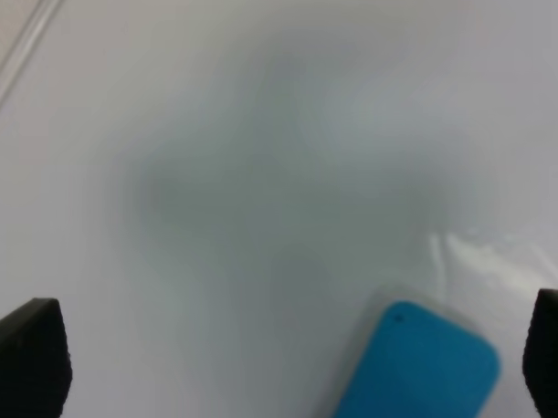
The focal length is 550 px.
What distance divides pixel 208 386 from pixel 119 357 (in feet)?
0.186

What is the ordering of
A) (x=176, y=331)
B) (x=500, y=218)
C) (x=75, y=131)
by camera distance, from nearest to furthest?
(x=500, y=218) < (x=176, y=331) < (x=75, y=131)

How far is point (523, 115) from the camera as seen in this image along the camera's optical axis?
28.3cm

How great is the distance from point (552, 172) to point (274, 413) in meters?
0.180

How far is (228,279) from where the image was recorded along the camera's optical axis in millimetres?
304

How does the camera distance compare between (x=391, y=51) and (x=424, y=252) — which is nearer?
(x=424, y=252)

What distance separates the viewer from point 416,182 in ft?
0.948

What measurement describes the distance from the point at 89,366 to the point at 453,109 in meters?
0.244

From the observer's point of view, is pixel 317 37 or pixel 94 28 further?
pixel 94 28

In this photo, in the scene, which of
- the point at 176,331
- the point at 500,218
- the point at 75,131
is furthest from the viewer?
the point at 75,131

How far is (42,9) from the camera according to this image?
41.1 centimetres

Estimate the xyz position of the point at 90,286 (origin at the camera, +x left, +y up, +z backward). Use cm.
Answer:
(11.0, -4.5, -33.0)

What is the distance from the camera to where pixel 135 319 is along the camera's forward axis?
31.4cm

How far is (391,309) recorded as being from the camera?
0.273 m

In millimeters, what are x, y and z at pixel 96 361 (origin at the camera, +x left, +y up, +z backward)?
(102, -85, -314)

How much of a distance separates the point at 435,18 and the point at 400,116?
0.202 ft

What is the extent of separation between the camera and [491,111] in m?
0.288

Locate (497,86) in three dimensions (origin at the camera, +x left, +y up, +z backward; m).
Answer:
(-0.114, 0.064, -0.292)

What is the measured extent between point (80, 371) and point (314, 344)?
0.135m

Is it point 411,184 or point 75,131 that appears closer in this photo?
point 411,184

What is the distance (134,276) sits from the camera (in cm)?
32.3

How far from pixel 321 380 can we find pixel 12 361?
0.198 m

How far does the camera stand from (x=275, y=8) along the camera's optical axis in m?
0.350
